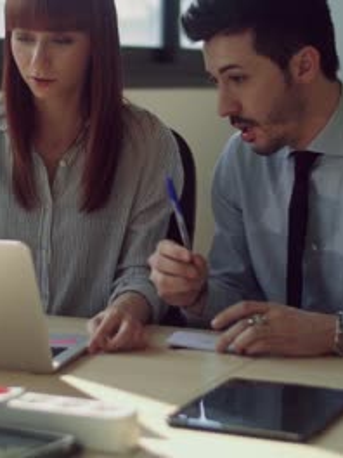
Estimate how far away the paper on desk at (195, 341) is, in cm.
235.3
